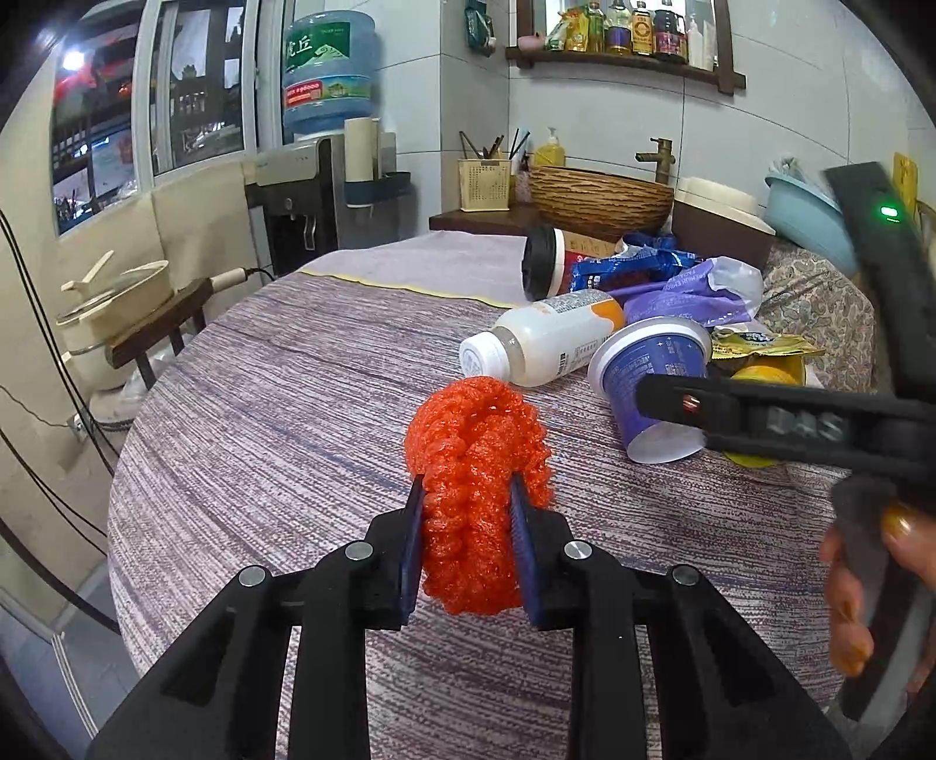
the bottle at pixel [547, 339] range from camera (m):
0.240
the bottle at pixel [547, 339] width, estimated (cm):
5.6
